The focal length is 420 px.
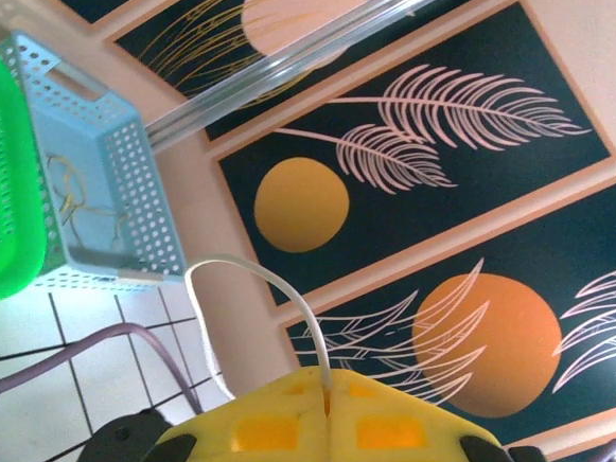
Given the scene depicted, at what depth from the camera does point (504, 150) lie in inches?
27.29

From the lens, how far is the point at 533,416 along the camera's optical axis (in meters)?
0.645

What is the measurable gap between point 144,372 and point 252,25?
556 mm

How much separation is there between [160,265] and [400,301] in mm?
392

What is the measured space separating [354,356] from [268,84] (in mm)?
527

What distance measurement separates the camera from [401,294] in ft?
2.347

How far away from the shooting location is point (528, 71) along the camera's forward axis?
694 millimetres

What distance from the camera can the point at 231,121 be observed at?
32.64 inches

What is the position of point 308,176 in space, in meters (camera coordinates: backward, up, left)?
(-0.780, 0.101, 0.000)

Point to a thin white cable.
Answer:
(282, 282)

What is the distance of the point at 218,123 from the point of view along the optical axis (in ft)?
2.744

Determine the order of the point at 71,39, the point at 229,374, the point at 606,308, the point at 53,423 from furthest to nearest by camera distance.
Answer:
the point at 229,374 → the point at 606,308 → the point at 71,39 → the point at 53,423

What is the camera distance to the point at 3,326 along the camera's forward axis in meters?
0.389

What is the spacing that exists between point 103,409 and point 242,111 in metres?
0.576

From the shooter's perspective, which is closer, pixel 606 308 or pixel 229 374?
pixel 606 308

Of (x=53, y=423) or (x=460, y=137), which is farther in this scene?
(x=460, y=137)

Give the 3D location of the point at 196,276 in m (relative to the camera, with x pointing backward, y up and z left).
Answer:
(-0.811, -0.087, 0.215)

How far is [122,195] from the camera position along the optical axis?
0.624 m
